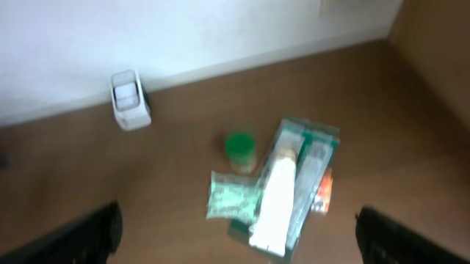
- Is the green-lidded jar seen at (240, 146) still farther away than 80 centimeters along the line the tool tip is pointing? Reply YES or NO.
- NO
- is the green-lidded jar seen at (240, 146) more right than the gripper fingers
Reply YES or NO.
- YES
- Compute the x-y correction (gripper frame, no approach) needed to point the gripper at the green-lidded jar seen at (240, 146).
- right 1.4 centimeters, then down 17.3 centimeters
